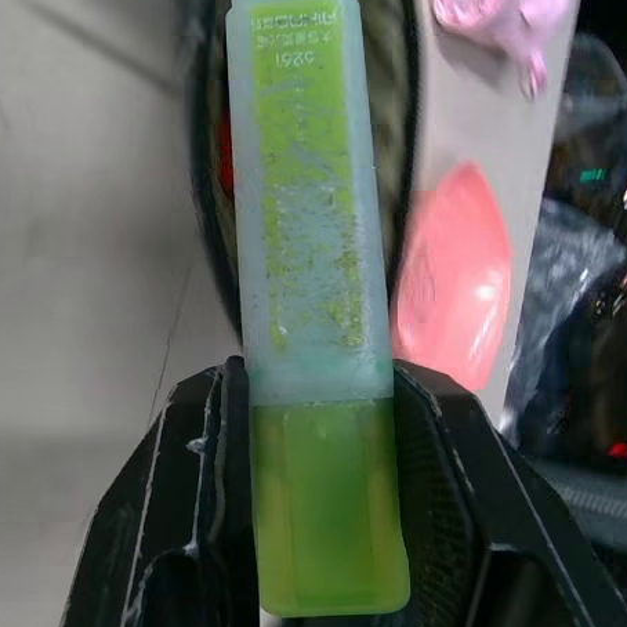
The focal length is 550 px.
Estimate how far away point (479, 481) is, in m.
0.06
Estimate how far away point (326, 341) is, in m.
0.09
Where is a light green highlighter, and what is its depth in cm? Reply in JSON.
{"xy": [332, 558], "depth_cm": 8.6}
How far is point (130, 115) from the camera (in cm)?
19.5
